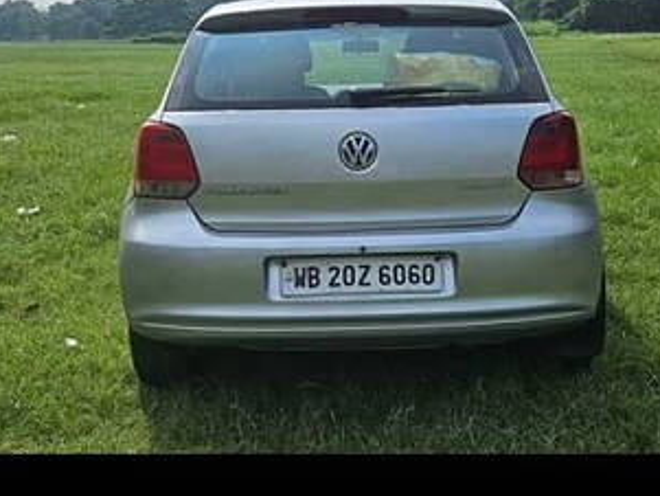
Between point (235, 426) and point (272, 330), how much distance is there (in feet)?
1.46

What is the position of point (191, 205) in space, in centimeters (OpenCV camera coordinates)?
(-45, -14, 287)

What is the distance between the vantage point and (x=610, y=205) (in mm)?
5740

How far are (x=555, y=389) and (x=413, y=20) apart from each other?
56.4 inches

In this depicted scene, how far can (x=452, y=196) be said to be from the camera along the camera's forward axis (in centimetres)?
279

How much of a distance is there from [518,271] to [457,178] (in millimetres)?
356

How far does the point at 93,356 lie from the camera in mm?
3621

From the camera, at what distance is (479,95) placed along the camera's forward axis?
2869mm

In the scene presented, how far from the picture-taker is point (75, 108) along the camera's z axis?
1222 cm

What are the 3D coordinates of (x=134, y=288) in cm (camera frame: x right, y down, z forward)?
(-64, 13, 295)

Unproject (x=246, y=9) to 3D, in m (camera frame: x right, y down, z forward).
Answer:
(-0.30, -0.85, 3.09)

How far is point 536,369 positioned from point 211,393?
1229mm

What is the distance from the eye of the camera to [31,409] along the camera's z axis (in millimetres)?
3224

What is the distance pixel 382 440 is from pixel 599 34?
35.4 metres

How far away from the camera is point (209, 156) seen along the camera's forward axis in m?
2.82

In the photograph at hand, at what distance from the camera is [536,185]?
2829mm

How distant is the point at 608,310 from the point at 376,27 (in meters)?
1.82

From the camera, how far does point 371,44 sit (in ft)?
9.73
